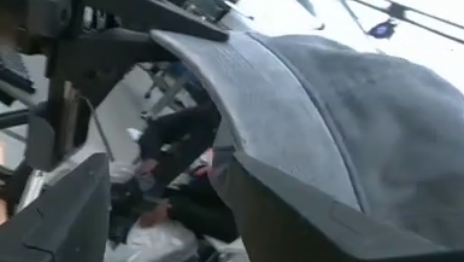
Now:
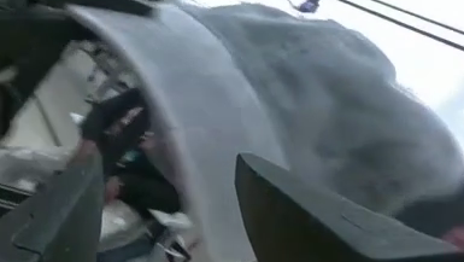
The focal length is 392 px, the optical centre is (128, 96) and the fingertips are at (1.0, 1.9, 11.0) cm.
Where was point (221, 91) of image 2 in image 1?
[288, 115]
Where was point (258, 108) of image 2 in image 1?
[325, 133]
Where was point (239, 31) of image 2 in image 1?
[306, 59]
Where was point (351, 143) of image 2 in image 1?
[420, 174]
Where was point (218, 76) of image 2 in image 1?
[286, 101]
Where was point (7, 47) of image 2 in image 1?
[91, 64]
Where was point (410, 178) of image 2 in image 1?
out of view
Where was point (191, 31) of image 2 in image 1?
[259, 57]
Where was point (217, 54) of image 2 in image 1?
[285, 80]
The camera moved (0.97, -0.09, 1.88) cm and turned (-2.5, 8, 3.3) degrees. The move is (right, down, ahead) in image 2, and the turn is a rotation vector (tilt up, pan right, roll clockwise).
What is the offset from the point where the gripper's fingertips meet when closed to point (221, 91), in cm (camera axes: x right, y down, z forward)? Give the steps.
Same point in image 1: (288, 115)
Lens distortion: small
Without the rotation = (288, 115) rotated by (2.5, -8, -3.3) degrees = (227, 90)
Disparity in x = 227 − 221 = 6 px, too small to triangulate
Depth ≈ 17.6 cm
Right of the camera = (x − centre x) × depth ÷ focal length = (221 − 128) × 17.6 ÷ 392 = 4.2 cm
Down from the camera = (y − centre y) × depth ÷ focal length = (91 − 96) × 17.6 ÷ 392 = -0.2 cm
From the fingertips = (right, down, depth) − fingertips = (4.2, -0.2, 17.6) − (1.0, 1.9, 11.0) = (3.2, -2.1, 6.6) cm
Is that point where the fingertips would close? no
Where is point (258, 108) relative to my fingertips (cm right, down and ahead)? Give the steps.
Same point in image 1: (325, 133)
Lens distortion: small
Without the rotation = (325, 133) rotated by (2.5, -8, -3.3) degrees = (261, 105)
Disparity in x = 261 − 258 = 3 px, too small to triangulate
Depth ≈ 18.1 cm
Right of the camera = (x − centre x) × depth ÷ focal length = (258 − 128) × 18.1 ÷ 392 = 6.0 cm
Down from the camera = (y − centre y) × depth ÷ focal length = (108 − 96) × 18.1 ÷ 392 = 0.6 cm
From the fingertips = (right, down, depth) − fingertips = (6.0, 0.6, 18.1) − (1.0, 1.9, 11.0) = (5.0, -1.3, 7.1) cm
Is that point where the fingertips would close? no
